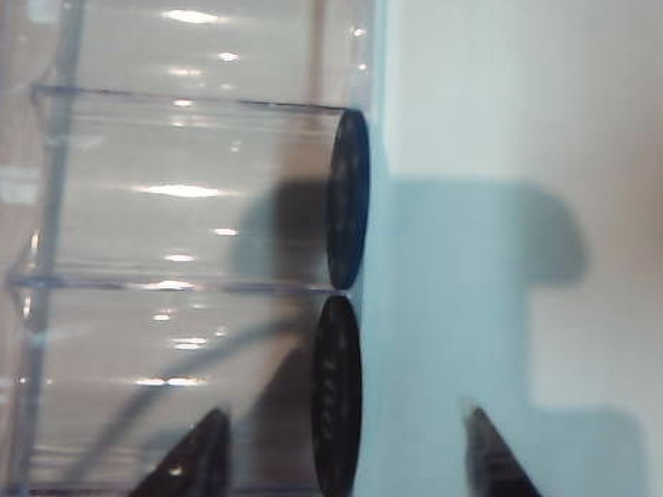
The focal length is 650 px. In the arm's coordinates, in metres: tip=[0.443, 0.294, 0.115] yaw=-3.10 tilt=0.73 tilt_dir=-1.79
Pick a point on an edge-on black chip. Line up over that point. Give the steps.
Edge-on black chip: at (335, 386)
Going straight down, the gripper lands at: (331, 373)
Error right in the image ≈ 0.002 m
Error up in the image ≈ -0.003 m
Image right, in the arm's axes = (cos(yaw), sin(yaw)) = (cos(-3.10), sin(-3.10)) = (-0.999, -0.042)
Image up, in the arm's axes = (-sin(yaw), cos(yaw)) = (0.042, -0.999)
Move = error right * image right + error up * image up = 0.002 * (-0.999, -0.042) + (-0.003) * (0.042, -0.999) = (-0.002, 0.003) m
Target = tip + move = (0.443, 0.294) + (-0.002, 0.003) = (0.441, 0.297) m
Distance to move = sqrt((-0.002)^2 + 0.003^2) = 0.004 m
Lined up to begin with (within 0.02 m)? 0.004 < 0.02, so yes
